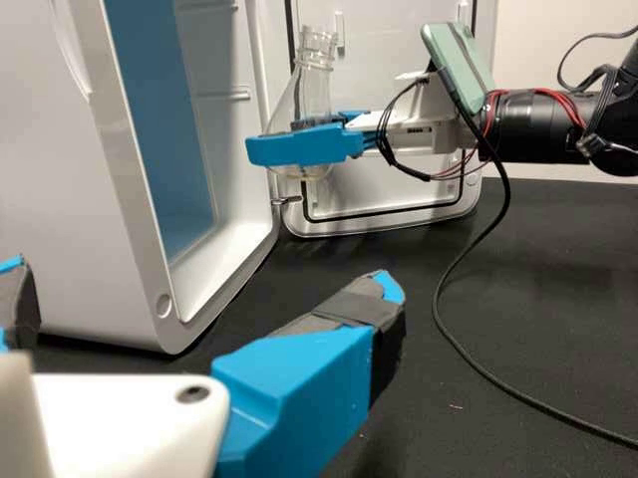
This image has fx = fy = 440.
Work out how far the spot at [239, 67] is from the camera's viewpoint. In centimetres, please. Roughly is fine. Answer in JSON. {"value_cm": 36}
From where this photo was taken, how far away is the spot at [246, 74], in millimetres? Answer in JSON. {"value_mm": 362}
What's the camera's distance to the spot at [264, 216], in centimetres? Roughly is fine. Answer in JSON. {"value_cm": 40}
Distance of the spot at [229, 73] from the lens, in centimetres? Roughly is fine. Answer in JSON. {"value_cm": 36}
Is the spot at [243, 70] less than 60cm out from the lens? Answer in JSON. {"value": true}
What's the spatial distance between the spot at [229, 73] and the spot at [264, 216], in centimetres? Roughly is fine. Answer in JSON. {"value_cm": 12}
